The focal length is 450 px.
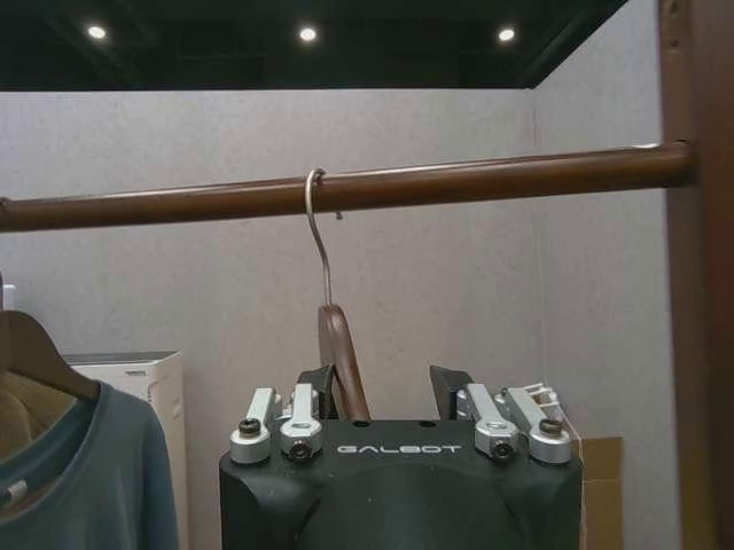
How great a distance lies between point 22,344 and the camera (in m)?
0.38

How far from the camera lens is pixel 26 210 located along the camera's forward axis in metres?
0.33

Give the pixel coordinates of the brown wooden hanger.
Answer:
(342,367)
